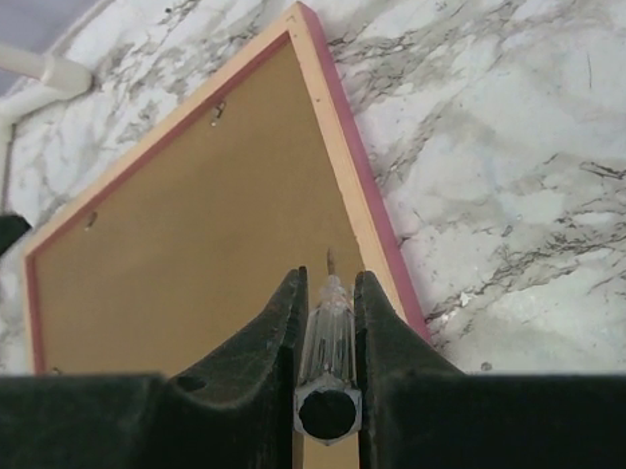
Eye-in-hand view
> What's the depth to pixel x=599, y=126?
The camera is 9.8 in from pixel x=599, y=126.
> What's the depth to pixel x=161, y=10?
The camera is 20.3 in from pixel x=161, y=10.
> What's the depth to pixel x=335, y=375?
The camera is 3.9 in from pixel x=335, y=375.
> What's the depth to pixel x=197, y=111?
The camera is 17.1 in from pixel x=197, y=111.
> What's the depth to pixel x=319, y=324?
The camera is 4.8 in from pixel x=319, y=324.
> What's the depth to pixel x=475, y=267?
The camera is 11.2 in from pixel x=475, y=267.
